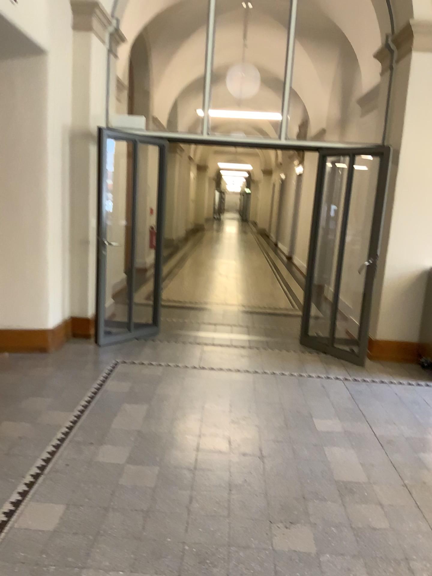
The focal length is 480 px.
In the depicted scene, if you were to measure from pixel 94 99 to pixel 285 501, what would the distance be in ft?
13.5

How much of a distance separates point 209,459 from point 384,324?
9.32ft

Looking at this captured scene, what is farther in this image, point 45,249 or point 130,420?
point 45,249

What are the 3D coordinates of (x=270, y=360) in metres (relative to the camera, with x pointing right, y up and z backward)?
(0.54, -0.77, -4.72)

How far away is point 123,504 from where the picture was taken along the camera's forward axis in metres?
2.41

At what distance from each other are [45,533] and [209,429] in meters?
1.29

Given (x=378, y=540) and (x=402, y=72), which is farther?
(x=402, y=72)

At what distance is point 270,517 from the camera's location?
7.82ft

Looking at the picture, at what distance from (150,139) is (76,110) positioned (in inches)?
30.1

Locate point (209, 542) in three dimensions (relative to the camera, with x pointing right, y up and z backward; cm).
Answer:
(-3, -118, -218)

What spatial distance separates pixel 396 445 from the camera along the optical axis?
3.16m

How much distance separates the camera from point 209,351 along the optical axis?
4867 mm

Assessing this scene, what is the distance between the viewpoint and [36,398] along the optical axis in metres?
3.53

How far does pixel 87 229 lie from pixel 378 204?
2942mm

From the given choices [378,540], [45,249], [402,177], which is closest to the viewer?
[378,540]

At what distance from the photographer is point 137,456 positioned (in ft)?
9.34

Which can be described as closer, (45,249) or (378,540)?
(378,540)

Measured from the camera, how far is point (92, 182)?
4.84 metres

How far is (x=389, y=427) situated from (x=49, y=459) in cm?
229

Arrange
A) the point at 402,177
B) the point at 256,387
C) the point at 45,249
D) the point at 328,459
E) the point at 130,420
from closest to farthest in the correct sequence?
the point at 328,459 < the point at 130,420 < the point at 256,387 < the point at 45,249 < the point at 402,177

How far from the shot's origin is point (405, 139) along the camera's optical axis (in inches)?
182

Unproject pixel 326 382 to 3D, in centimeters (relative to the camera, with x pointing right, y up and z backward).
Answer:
(97, -88, -422)

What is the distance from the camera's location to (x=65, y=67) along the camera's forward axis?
4.45 metres
